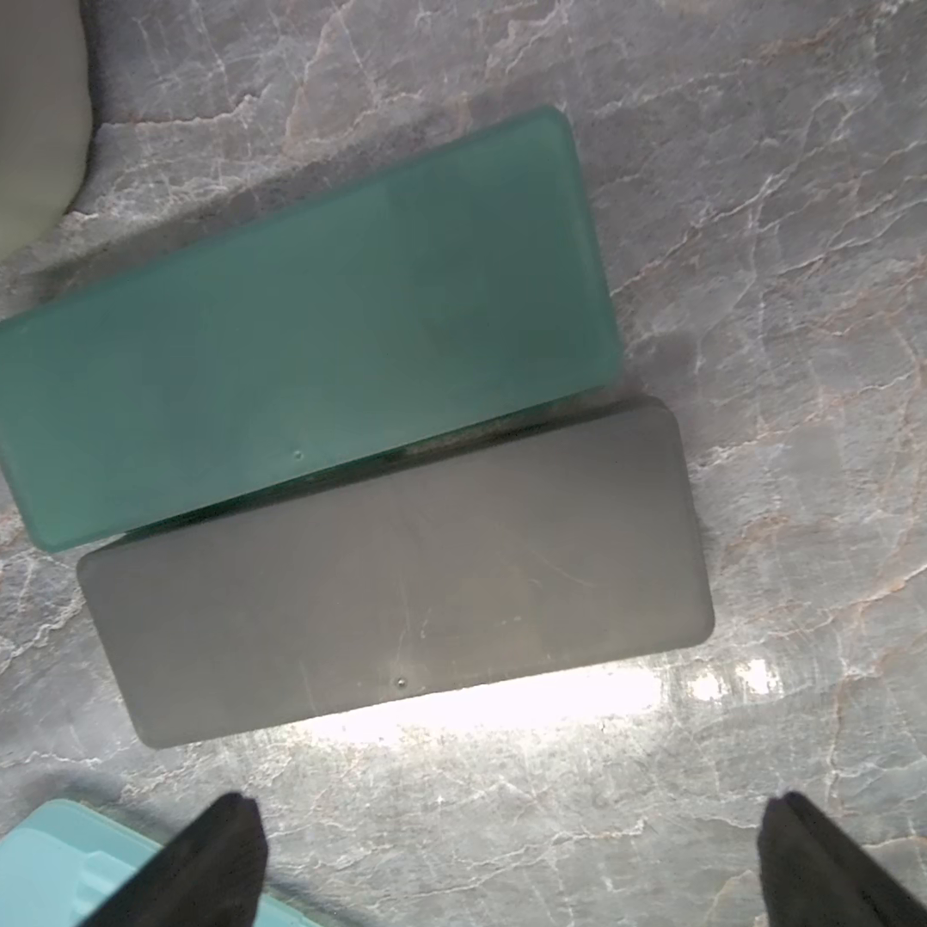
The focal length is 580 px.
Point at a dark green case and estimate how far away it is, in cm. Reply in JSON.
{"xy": [283, 331], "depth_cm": 16.0}
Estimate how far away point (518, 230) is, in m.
0.148
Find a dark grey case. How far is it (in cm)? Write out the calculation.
Pixel: (389, 571)
Opposite edges: (108, 660), (696, 513)
Apparent size = √((696 − 108)² + (660 − 513)²) = 606 px
Actual size ≈ 18.8 cm
Depth = focal length × actual size / apparent size = 580 × 18.8 / 606 = 18.0 cm
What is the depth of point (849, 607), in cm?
18.5
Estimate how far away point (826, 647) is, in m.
0.188
